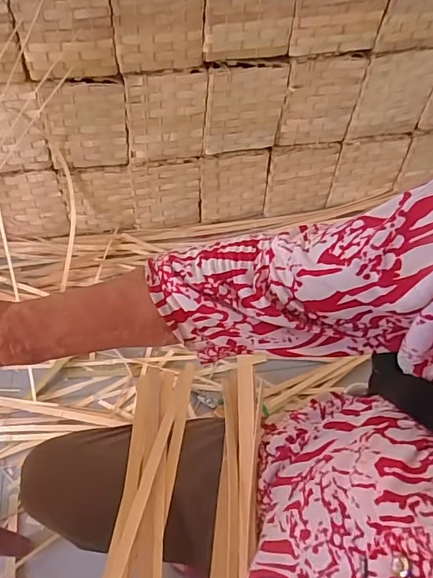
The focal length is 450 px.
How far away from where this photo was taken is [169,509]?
434 mm

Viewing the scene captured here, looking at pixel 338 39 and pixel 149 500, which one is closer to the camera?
pixel 149 500

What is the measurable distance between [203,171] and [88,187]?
30.2 centimetres

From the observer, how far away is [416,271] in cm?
27.2

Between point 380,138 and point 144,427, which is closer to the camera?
point 144,427

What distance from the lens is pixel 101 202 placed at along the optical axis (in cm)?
118.9

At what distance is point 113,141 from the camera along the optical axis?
1.07 metres

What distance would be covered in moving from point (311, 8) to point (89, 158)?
577 millimetres

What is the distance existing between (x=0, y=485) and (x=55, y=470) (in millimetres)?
486

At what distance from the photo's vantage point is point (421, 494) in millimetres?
257

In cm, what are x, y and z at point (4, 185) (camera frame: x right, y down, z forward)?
(-55.2, -26.2, 110.7)

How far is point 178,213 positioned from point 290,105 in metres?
0.39

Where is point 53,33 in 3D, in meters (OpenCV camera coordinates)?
(-0.328, -0.502, 0.868)

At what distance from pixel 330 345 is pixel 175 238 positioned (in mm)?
921

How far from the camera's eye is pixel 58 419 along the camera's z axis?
2.984 ft

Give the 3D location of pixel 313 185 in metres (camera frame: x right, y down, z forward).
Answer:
(0.250, -0.277, 1.255)

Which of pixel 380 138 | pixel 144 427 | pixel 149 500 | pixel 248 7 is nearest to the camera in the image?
pixel 149 500

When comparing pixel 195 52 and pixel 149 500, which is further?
pixel 195 52

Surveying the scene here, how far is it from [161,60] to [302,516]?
0.91 meters

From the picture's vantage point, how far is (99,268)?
1.16 meters

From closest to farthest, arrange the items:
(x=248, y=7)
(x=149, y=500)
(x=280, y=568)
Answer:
(x=280, y=568) → (x=149, y=500) → (x=248, y=7)

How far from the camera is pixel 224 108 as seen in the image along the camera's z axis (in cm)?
104.4

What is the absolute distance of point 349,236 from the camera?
30.0 cm
